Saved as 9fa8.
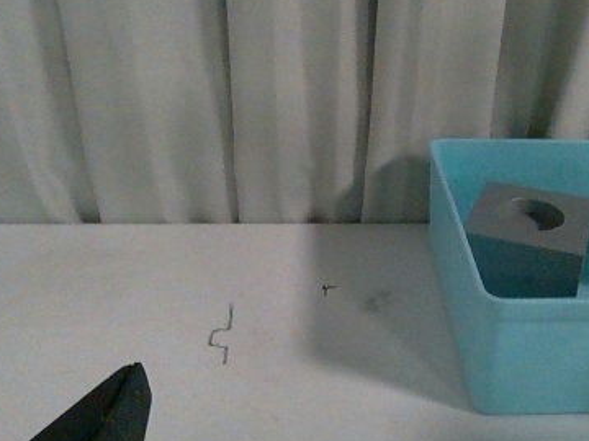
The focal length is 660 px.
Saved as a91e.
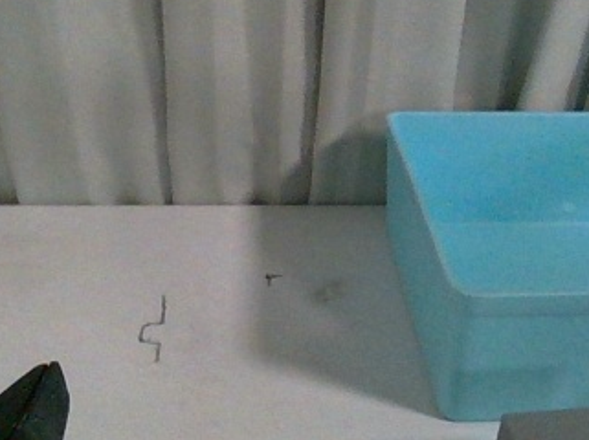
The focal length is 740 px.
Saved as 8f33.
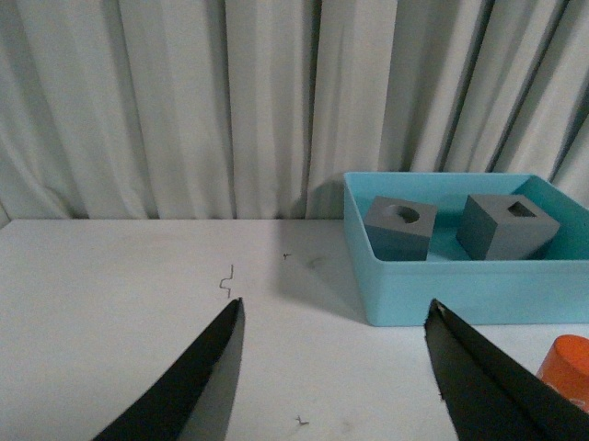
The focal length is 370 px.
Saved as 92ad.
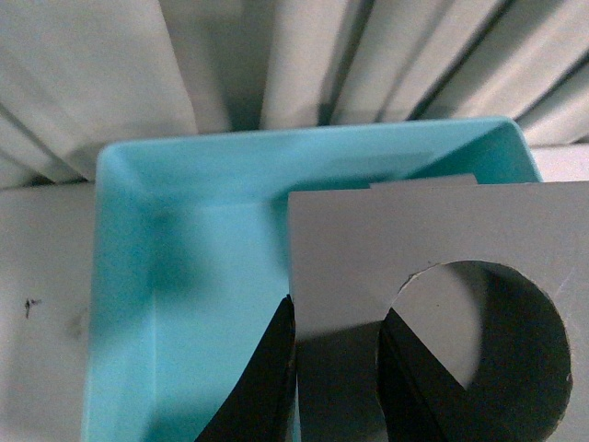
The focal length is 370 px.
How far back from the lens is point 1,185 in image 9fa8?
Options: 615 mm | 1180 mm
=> 615 mm
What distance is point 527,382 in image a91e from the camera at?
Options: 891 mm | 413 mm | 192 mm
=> 413 mm
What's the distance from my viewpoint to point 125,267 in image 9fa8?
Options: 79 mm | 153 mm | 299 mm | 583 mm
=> 583 mm
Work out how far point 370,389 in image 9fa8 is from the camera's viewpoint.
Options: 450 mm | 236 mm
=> 450 mm
